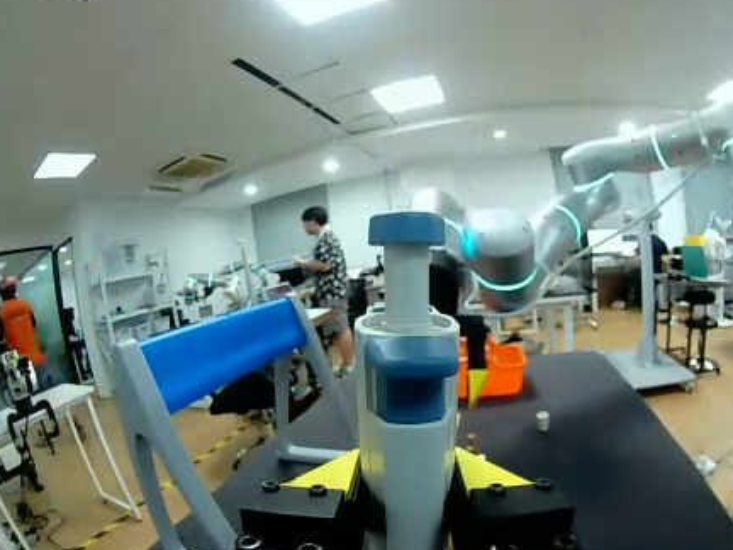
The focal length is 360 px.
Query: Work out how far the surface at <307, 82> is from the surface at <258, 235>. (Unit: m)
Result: 4.08
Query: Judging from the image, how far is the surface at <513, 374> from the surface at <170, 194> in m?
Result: 5.09
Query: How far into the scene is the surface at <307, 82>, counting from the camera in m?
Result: 2.69
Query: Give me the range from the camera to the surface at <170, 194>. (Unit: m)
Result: 4.47
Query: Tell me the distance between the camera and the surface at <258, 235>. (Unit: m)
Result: 6.40
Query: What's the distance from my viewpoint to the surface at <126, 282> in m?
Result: 4.10
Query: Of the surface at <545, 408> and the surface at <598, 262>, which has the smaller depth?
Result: surface at <545, 408>
